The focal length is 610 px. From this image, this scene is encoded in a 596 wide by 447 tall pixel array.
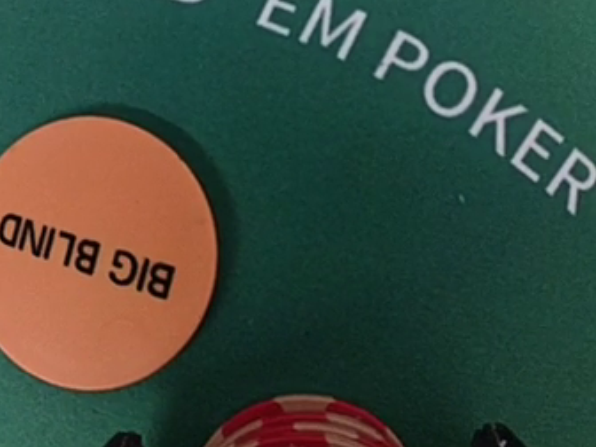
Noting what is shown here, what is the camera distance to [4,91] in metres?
0.109

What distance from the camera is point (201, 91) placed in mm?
108

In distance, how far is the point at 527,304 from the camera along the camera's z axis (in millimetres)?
105

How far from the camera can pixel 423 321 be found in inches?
4.13

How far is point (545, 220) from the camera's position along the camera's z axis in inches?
4.16

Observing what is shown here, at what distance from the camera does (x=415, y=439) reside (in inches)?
4.09

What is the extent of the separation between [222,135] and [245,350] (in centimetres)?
3.8

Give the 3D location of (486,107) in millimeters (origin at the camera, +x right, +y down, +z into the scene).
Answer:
(35, -21, 107)

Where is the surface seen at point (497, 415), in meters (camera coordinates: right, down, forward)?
(0.036, 0.035, 0.104)

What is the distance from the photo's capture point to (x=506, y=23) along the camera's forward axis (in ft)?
0.355

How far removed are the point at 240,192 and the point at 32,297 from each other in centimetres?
4.3

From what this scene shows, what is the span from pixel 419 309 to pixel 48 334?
0.217 feet

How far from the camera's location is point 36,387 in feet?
0.346

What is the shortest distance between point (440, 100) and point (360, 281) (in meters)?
0.036

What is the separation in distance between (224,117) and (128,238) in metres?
0.027

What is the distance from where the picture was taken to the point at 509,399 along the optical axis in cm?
10.4

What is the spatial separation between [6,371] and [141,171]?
1.86 inches

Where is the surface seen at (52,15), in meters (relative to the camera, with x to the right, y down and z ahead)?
(-0.049, -0.041, 0.110)
